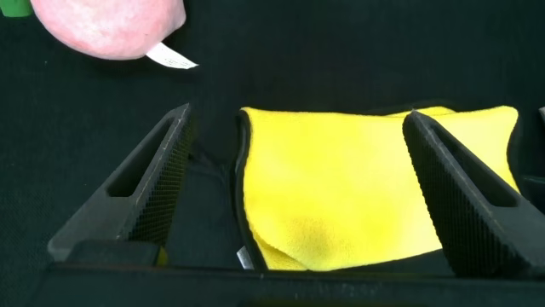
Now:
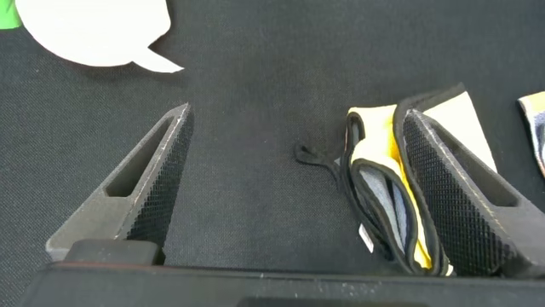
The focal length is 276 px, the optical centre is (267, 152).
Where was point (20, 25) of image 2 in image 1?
[30, 13]
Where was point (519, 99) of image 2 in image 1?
[540, 109]
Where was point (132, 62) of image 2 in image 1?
[145, 56]
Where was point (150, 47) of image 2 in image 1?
[163, 41]
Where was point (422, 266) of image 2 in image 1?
hidden
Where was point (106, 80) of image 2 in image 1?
[117, 75]
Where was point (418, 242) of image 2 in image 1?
hidden
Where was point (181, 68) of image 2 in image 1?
[196, 65]
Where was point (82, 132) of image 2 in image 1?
[90, 128]
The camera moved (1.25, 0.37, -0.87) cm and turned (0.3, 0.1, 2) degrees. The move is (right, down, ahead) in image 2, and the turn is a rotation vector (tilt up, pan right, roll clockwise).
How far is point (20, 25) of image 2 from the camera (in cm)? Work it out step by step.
Same point in image 1: (30, 13)
Lens distortion: small
Without the rotation = (30, 13) rotated by (-0.3, -0.1, -2) degrees = (25, 23)
Disparity in x = 25 - 20 = 5 px, too small to triangulate
Depth by eye ≈ 26.7 cm
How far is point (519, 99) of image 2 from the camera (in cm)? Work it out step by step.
Same point in image 1: (540, 109)
Lens distortion: small
Without the rotation = (540, 109) rotated by (-0.3, -0.1, -2) degrees = (537, 101)
Disparity in x = 537 - 519 = 18 px
Pixels from centre = 537 - 267 = 270 px
Depth = (focal length * move right - pixels from centre * move ahead) / disparity = (276 * 1.25 - 270 * (-0.87)) / 18 = (345 - (-234.9)) / 18 = 579.9 / 18 = 32.2 cm
